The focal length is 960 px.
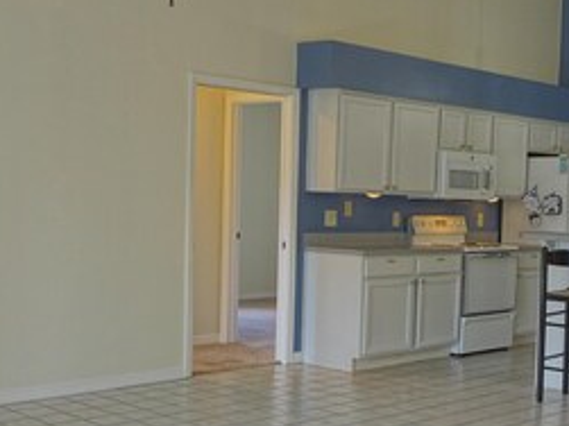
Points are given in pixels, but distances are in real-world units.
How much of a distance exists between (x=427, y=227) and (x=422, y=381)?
193 centimetres

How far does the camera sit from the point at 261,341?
829cm

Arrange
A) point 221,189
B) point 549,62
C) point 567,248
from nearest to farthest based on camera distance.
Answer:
point 567,248 < point 221,189 < point 549,62

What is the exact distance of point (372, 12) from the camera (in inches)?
305

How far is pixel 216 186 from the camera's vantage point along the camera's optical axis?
807cm

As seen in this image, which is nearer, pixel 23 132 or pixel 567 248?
pixel 23 132

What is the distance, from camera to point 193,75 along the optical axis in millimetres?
6514

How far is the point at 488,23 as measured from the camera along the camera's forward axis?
28.9ft

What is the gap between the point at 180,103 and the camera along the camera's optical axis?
6446 mm

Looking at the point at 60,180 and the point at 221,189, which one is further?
the point at 221,189

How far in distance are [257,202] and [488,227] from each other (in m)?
2.57

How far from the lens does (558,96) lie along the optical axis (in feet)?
30.1

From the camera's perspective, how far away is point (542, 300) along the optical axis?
6.12 meters

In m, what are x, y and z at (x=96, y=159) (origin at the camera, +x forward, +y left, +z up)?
(6.03, 1.15, 0.32)

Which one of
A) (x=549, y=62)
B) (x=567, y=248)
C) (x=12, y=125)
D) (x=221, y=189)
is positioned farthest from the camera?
(x=549, y=62)

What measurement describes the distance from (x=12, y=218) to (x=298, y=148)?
232 centimetres

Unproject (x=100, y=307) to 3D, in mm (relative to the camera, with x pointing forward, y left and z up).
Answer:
(6090, 1147, -597)

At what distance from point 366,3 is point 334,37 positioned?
46 centimetres

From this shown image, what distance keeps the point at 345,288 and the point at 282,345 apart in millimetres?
707

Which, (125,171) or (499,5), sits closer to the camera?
(125,171)

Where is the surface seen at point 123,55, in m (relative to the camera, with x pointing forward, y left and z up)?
(6.13, 0.99, 0.97)

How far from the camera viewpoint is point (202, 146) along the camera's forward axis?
7.92 m

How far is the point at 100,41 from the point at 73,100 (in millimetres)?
410
